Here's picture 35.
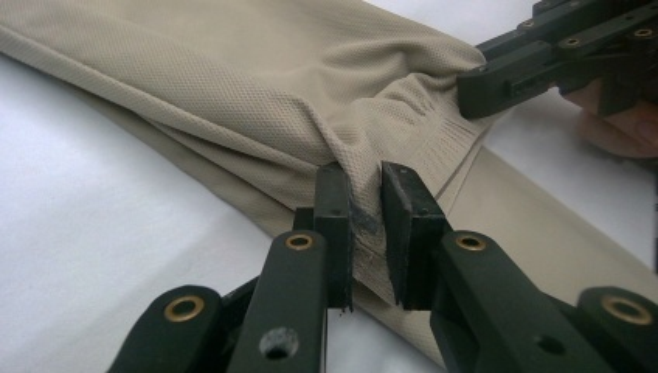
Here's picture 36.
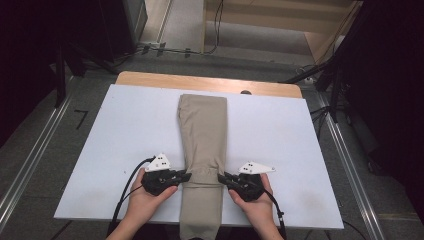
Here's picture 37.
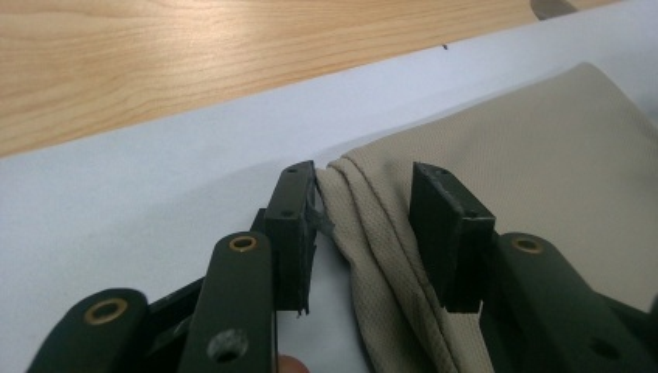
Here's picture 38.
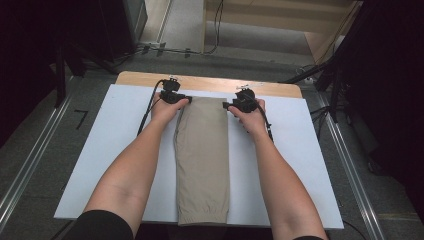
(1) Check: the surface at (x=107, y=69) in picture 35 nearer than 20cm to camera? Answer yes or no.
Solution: yes
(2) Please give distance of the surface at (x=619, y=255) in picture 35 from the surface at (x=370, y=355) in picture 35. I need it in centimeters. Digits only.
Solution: 14.8
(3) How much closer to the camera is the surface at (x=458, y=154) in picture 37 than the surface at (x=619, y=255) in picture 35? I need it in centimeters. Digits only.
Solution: 4.5
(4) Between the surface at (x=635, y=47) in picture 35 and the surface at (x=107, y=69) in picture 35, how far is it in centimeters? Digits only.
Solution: 22.2
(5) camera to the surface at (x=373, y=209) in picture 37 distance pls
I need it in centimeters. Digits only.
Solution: 9.8
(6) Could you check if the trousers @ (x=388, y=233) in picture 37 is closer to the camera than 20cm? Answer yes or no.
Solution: yes
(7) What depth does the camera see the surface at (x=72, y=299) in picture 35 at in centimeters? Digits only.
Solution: 10.7
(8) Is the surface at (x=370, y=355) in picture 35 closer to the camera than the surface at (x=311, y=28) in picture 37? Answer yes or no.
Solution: yes
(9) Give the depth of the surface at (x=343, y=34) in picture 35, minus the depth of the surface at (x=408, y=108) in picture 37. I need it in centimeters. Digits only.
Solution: 4.8
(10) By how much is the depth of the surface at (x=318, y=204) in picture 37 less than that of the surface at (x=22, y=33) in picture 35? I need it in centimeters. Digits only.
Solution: 5.0
